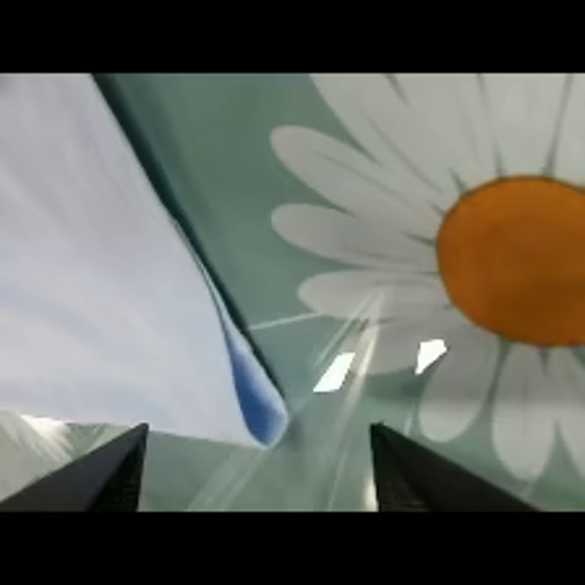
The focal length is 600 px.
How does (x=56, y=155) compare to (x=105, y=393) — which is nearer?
(x=56, y=155)

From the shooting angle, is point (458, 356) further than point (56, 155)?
No

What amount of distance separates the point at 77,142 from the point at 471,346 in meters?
0.123

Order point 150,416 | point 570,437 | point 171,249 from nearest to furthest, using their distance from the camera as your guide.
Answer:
point 570,437 < point 171,249 < point 150,416

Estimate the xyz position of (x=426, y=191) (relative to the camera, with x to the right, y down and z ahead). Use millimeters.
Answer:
(36, -28, 124)

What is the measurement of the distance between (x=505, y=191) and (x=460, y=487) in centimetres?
7.1

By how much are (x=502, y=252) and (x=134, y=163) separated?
9.9 centimetres

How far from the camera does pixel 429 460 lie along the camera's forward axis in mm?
161

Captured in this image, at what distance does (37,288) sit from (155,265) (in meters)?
0.067

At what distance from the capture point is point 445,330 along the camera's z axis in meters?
0.140

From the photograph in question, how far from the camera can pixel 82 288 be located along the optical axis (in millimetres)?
212

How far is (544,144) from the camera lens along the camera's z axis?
4.18 inches

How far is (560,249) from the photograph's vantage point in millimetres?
114

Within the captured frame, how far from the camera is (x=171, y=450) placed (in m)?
0.247

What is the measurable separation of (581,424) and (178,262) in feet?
0.372

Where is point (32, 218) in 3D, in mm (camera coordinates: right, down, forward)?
(-75, -37, 204)

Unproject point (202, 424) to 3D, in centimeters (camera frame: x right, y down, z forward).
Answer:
(-1.9, 3.6, 22.0)

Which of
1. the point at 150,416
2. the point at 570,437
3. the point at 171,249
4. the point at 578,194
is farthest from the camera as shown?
the point at 150,416

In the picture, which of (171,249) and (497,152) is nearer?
(497,152)

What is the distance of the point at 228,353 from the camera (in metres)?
0.189

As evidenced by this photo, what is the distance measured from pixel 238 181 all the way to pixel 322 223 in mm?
24

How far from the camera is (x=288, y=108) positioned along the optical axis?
131 mm

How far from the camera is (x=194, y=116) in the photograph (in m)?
0.146
